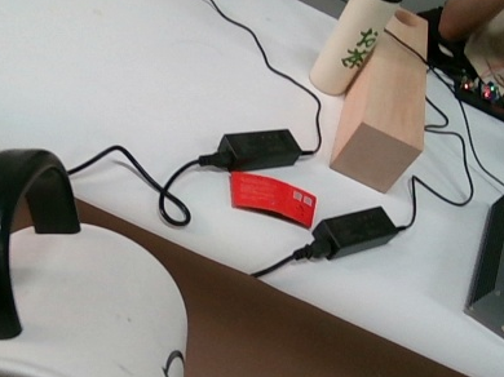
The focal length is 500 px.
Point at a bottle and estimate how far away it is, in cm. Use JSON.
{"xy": [374, 1], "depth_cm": 72.0}
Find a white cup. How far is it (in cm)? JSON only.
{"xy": [89, 376], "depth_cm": 11.9}
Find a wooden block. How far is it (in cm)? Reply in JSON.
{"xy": [379, 137], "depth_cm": 66.7}
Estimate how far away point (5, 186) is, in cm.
12.1
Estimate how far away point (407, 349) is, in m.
0.572
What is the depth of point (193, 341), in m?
0.498
